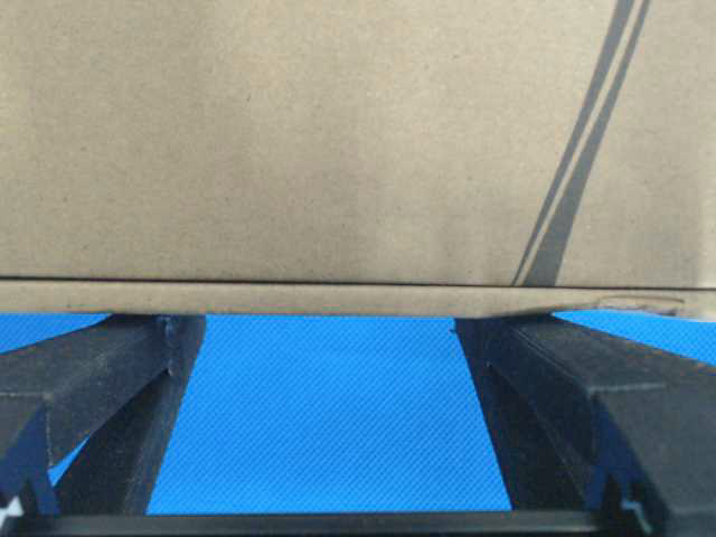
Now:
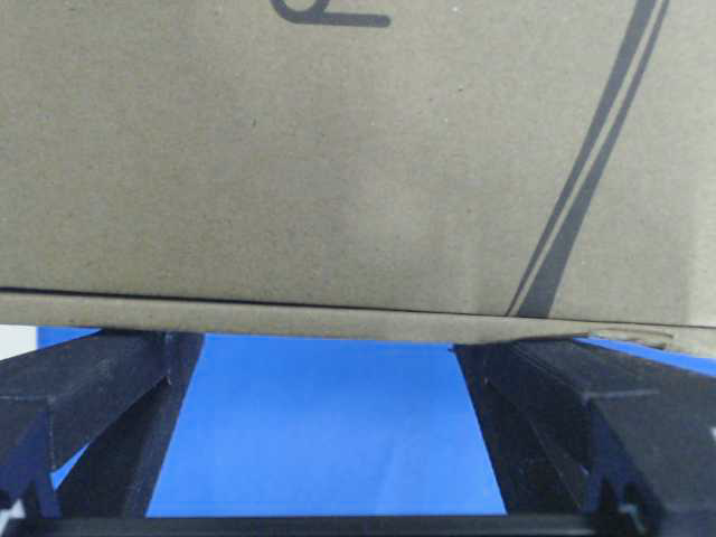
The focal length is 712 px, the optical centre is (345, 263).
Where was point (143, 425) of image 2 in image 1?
on the gripper
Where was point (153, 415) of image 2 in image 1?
on the gripper
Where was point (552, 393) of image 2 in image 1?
on the gripper
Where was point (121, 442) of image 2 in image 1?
on the gripper
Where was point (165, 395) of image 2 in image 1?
on the gripper
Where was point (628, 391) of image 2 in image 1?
on the gripper
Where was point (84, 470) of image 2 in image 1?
on the gripper
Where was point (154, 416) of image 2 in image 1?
on the gripper
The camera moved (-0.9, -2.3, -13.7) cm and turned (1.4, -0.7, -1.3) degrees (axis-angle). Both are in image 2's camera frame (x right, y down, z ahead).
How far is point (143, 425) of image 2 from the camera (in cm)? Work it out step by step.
In image 1: it moves with the camera, so can't triangulate
Estimated depth ≈ 12.6 cm
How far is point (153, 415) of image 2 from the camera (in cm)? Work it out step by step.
In image 1: it moves with the camera, so can't triangulate
Estimated depth ≈ 12.8 cm
